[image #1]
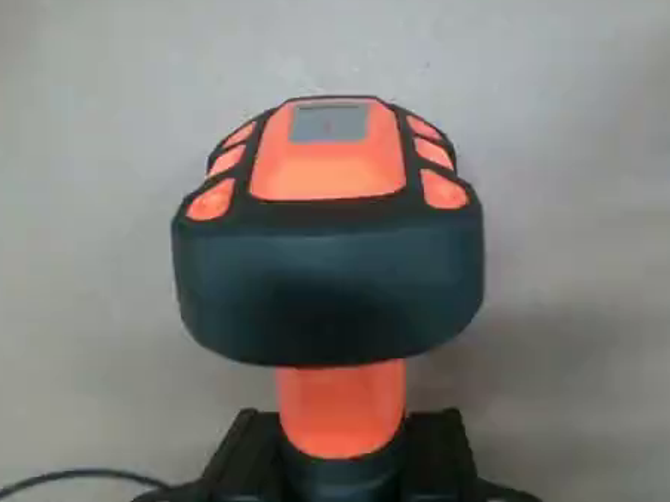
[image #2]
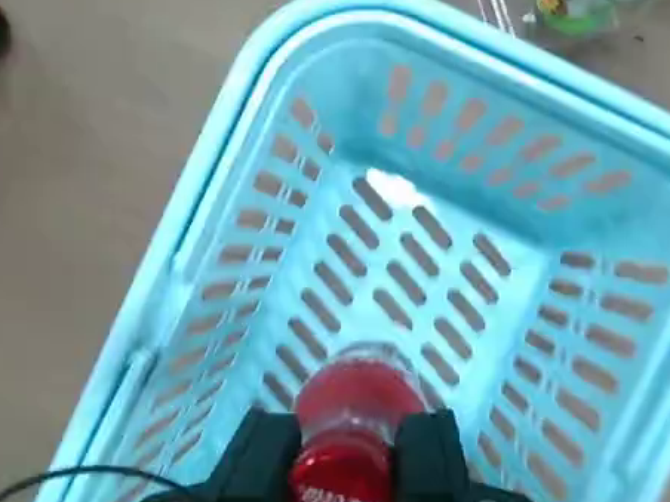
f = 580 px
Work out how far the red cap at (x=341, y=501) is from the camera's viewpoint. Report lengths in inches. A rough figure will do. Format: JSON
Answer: {"value_in": 5}
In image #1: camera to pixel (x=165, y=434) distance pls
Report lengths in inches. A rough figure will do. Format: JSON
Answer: {"value_in": 8}
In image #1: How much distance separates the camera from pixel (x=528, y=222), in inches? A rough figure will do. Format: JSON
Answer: {"value_in": 8}
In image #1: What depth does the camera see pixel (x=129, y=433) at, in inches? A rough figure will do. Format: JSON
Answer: {"value_in": 8}
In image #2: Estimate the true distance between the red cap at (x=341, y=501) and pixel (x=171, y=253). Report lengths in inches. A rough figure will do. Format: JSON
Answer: {"value_in": 6}
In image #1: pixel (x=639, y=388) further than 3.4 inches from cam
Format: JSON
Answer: {"value": true}
